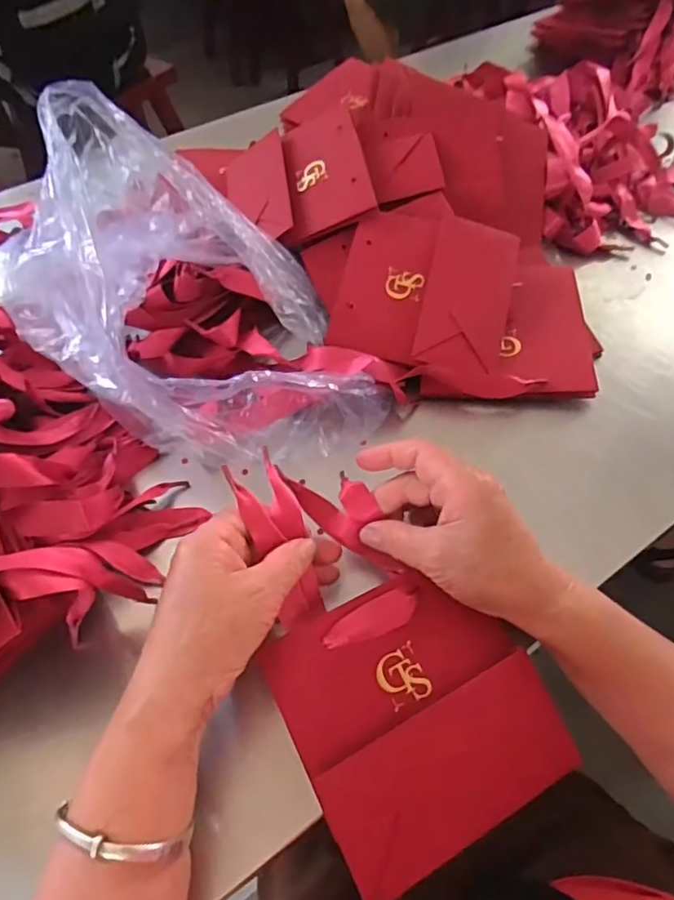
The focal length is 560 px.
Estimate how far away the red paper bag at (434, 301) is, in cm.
46.4
